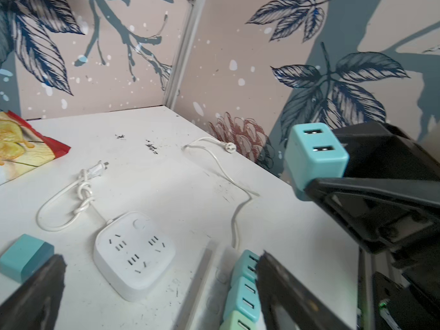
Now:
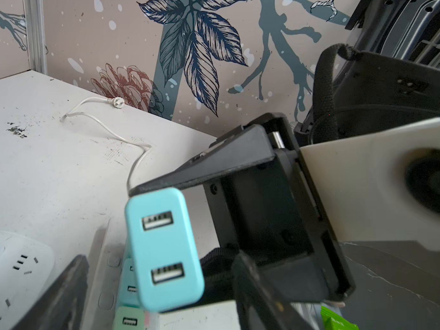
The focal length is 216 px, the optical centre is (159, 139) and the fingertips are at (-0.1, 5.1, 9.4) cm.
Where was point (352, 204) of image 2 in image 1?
out of view
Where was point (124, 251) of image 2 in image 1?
[234, 273]
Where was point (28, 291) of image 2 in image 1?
[157, 264]
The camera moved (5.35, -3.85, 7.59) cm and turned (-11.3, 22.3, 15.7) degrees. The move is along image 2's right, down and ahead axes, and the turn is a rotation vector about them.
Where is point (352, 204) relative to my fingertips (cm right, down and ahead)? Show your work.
Same point in image 1: out of view, so can't triangulate
Estimated depth ≈ 10.6 cm
Right of the camera ≈ 9.5 cm
Down from the camera ≈ 3.0 cm
Offset = (right, down, depth) − fingertips = (9.5, 3.0, 10.6) − (-0.1, 5.1, 9.4) = (9.6, -2.1, 1.2) cm
Between the fingers? no
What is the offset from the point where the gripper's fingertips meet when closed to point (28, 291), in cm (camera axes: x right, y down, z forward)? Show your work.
Same point in image 1: (157, 264)
Lens distortion: small
Without the rotation = (157, 264) rotated by (11.3, -22.3, -15.7) degrees = (102, 224)
Shift in x = 102 − 28 = 74 px
Pixels from centre = 102 − 159 = -57 px
Depth = (focal length × move right − pixels from centre × move ahead) ÷ shift = (216 × 5.35 − (-57) × 7.59) ÷ 74 = (1155.6 − (-432.63)) ÷ 74 = 1588.23 ÷ 74 = 21.5 cm
Right of the camera ≈ -13.1 cm
Down from the camera ≈ 14.2 cm
Offset = (right, down, depth) − fingertips = (-13.1, 14.2, 21.5) − (-0.1, 5.1, 9.4) = (-13.0, 9.1, 12.1) cm
Between the fingers? no
